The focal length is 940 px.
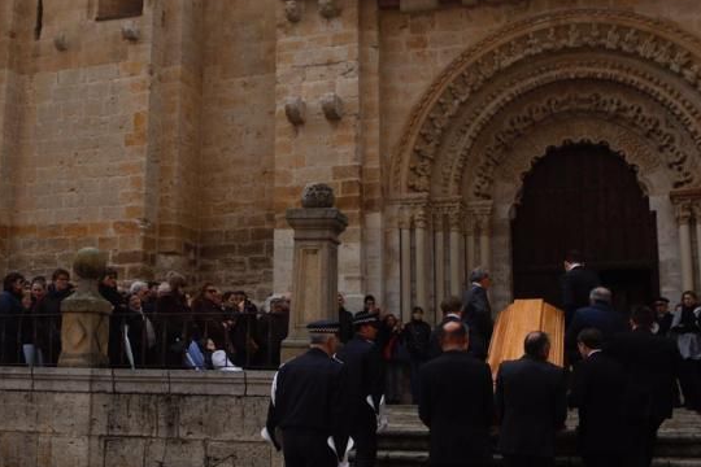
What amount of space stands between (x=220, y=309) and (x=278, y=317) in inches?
28.1

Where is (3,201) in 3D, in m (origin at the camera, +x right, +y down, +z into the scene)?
(-5.74, -0.52, 15.16)

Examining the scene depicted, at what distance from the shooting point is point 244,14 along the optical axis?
51.7ft

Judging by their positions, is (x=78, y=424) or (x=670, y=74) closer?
(x=78, y=424)

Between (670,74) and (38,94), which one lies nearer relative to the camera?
(670,74)

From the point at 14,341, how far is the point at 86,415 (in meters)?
1.77

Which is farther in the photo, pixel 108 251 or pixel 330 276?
pixel 108 251

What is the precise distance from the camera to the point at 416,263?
43.4 ft

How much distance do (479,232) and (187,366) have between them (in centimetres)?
542

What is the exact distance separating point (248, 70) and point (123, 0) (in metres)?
2.92

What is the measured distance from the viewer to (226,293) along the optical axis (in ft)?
42.2

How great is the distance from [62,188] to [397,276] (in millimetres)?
5828

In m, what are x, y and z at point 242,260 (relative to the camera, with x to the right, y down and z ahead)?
(-1.74, 0.42, 15.05)

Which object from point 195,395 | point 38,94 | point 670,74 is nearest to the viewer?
point 195,395

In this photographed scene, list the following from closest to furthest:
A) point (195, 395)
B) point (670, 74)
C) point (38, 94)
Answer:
1. point (195, 395)
2. point (670, 74)
3. point (38, 94)

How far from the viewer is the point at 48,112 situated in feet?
50.7

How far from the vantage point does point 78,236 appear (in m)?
14.8

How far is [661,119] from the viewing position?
1309cm

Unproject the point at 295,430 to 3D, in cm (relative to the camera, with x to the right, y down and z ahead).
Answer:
(-36, 127, 614)

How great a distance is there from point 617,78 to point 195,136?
21.7ft

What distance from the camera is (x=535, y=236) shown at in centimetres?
1378

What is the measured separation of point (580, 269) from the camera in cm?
965

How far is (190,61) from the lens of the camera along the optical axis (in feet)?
50.6
